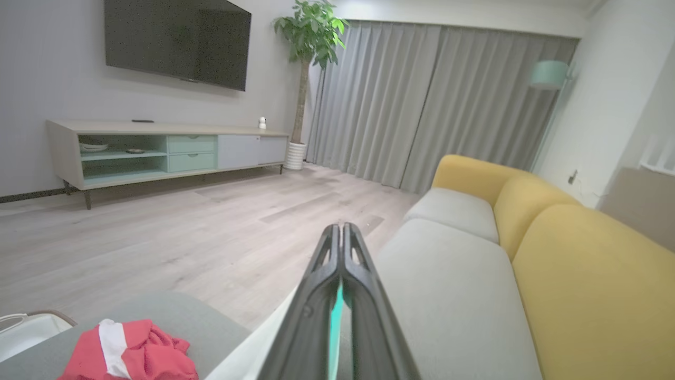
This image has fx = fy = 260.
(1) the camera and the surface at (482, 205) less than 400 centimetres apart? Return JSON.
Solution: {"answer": true}
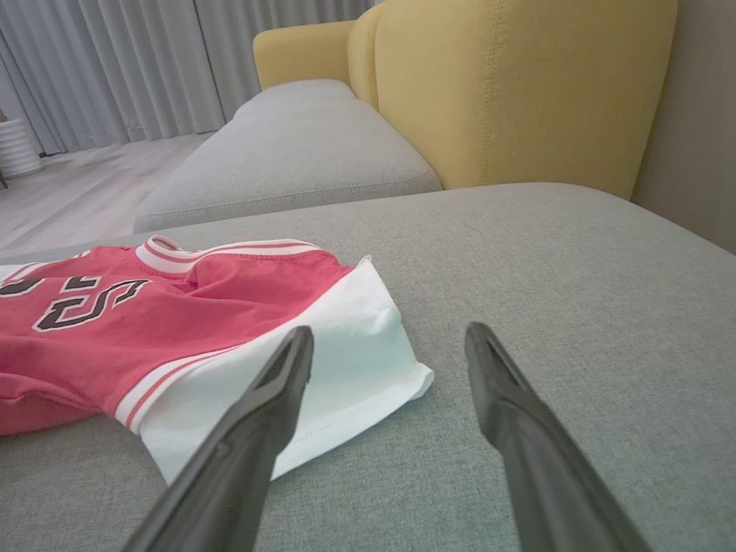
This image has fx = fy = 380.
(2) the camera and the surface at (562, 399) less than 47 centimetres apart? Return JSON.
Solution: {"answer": true}
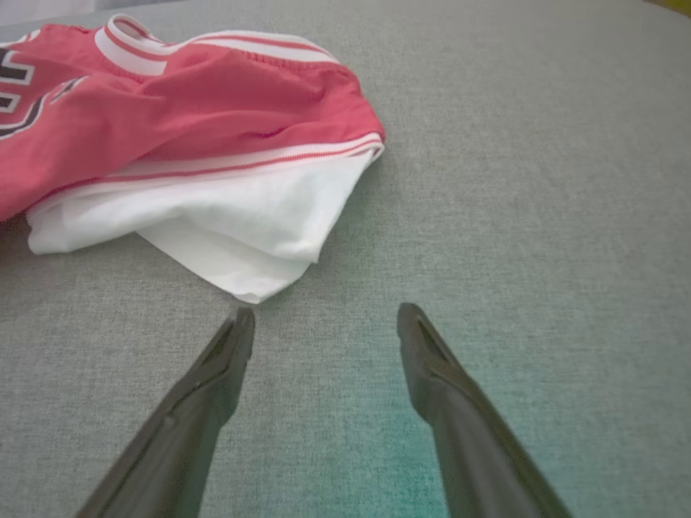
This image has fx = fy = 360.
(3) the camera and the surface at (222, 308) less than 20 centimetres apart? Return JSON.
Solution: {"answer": true}
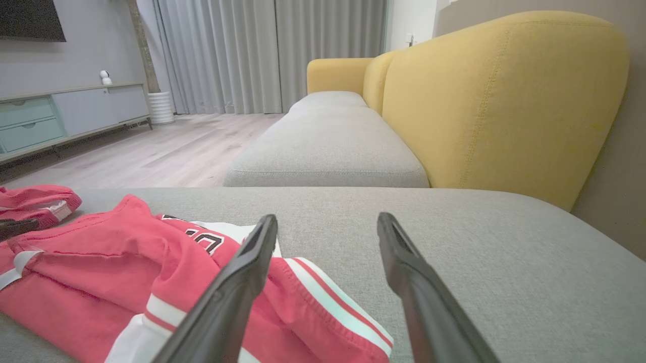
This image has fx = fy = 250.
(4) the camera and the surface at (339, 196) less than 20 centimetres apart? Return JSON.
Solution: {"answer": false}
